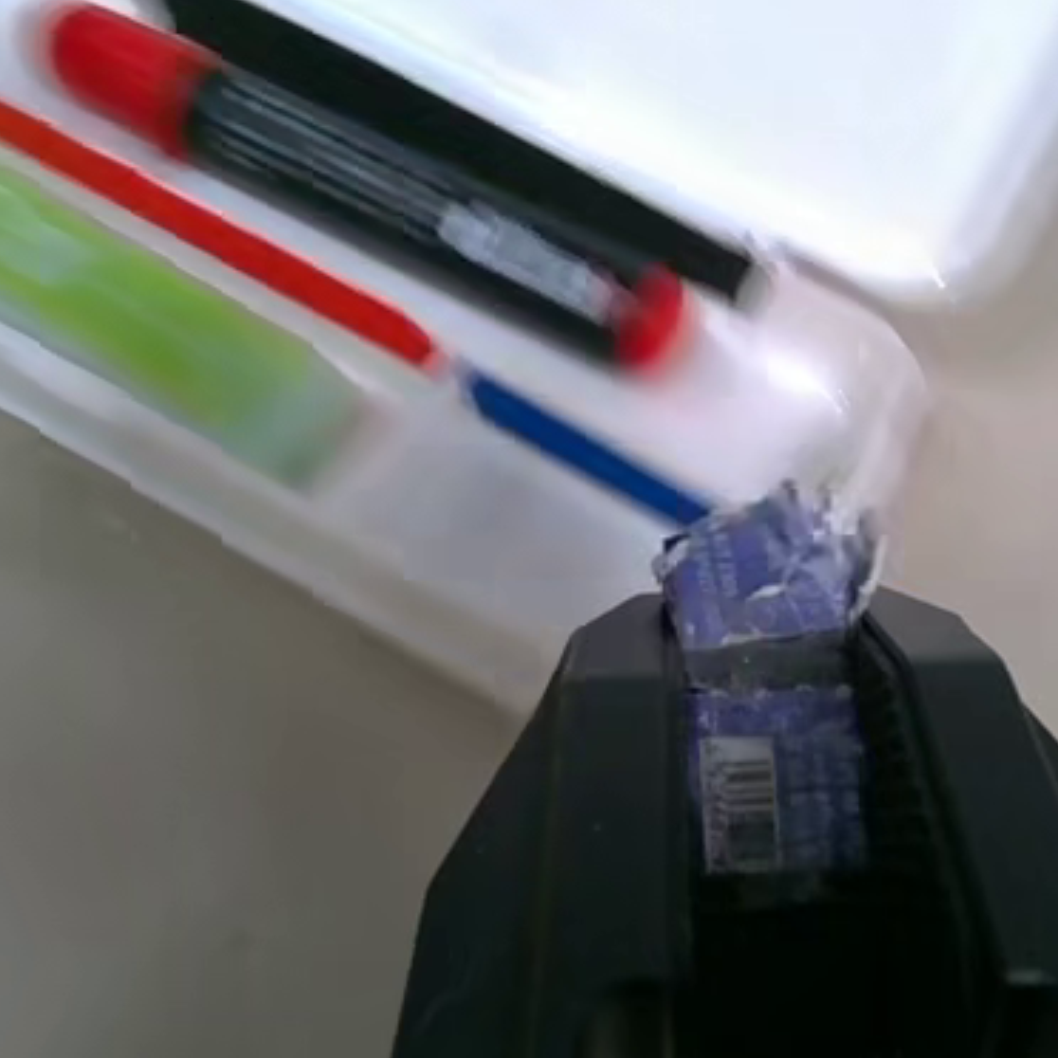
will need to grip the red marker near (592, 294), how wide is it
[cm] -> 1.9 centimetres
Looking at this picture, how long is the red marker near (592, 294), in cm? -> 12.5 centimetres
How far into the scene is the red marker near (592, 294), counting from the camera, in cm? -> 19.7 centimetres
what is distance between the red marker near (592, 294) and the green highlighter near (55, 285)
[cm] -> 8.6 centimetres
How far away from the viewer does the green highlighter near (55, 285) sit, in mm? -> 175 millimetres
